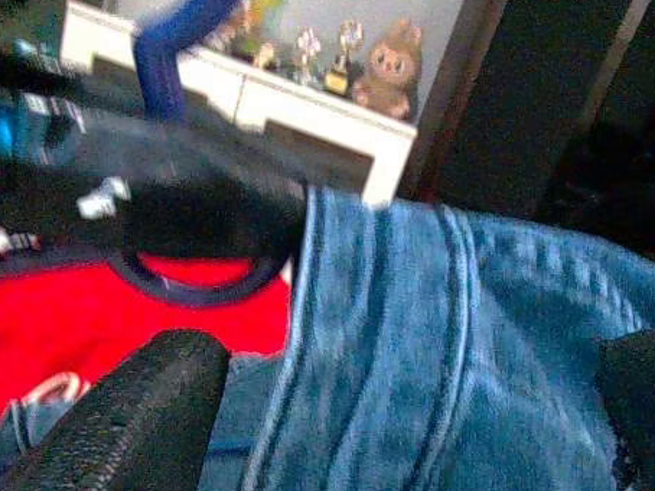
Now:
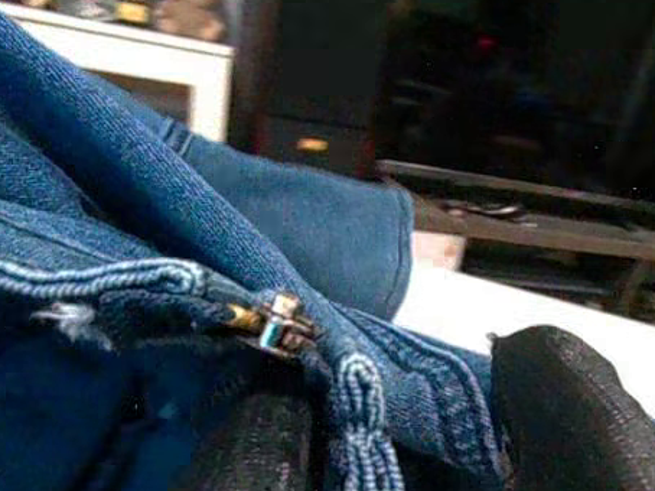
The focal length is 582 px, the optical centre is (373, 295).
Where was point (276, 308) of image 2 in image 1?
moved
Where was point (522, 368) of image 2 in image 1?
on the gripper
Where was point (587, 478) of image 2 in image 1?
on the gripper
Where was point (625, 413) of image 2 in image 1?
on the gripper
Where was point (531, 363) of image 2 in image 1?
on the gripper
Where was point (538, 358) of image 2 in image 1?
on the gripper
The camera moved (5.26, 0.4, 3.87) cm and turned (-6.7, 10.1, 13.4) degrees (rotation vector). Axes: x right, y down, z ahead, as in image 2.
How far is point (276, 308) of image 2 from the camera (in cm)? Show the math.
In image 1: it moved, so can't triangulate
Depth by eye: about 7.9 cm
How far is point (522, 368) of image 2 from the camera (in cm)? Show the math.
In image 1: it moves with the camera, so can't triangulate
Depth by eye: about 8.6 cm
